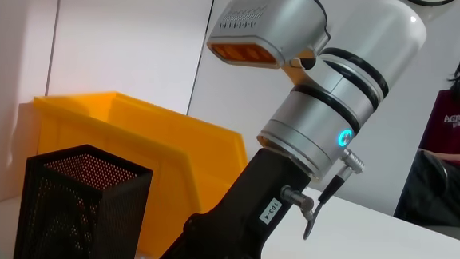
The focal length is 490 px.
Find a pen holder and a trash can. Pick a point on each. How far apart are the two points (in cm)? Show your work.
Pen holder: pixel (81, 228), depth ≈ 35.6 cm
Trash can: pixel (150, 148), depth ≈ 45.2 cm
Difference across the image ≈ 7.1 cm
Depth difference = 45.2 - 35.6 = 9.6 cm
Straight-line distance = √(difference across the image² + depth difference²) = √(7.1² + 9.6²) = 11.9 cm
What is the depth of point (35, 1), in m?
0.484
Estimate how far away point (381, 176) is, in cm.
81.8
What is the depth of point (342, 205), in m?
0.782
